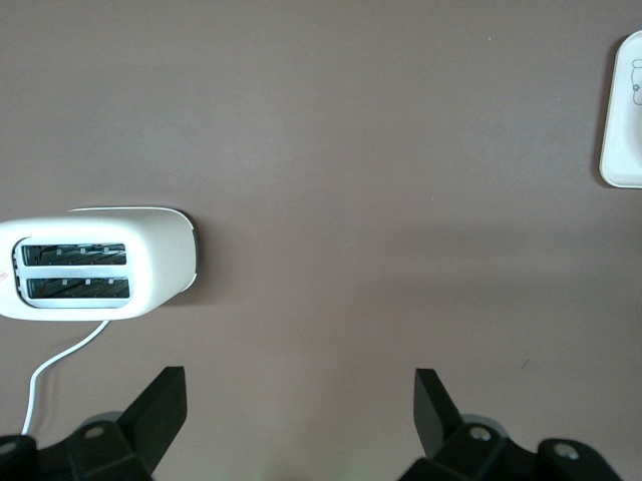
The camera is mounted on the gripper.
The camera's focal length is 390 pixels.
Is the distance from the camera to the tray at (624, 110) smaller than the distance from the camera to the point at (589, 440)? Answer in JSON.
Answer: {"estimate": true}
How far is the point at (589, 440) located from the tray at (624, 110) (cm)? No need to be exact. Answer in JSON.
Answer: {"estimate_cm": 54}
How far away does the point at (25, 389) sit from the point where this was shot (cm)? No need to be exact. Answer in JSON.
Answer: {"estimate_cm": 67}
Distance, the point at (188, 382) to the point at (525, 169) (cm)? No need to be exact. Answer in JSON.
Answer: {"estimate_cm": 64}
